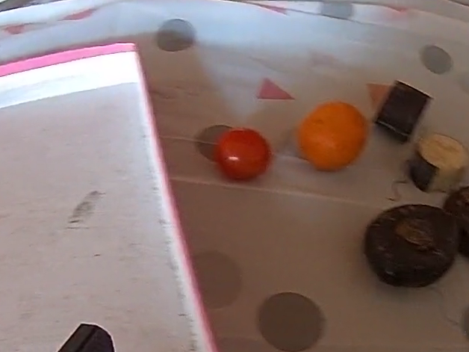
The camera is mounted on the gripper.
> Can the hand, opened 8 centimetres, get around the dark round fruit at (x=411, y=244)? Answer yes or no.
yes
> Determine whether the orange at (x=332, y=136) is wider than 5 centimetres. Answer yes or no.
no
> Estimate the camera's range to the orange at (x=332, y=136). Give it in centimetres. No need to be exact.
I'd estimate 25 centimetres.
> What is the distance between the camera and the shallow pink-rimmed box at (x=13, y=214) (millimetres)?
It's about 205 millimetres away.
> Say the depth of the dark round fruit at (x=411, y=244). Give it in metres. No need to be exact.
Depth: 0.21 metres.
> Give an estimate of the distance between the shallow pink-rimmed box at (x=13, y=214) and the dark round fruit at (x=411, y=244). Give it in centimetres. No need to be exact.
Just about 20 centimetres.
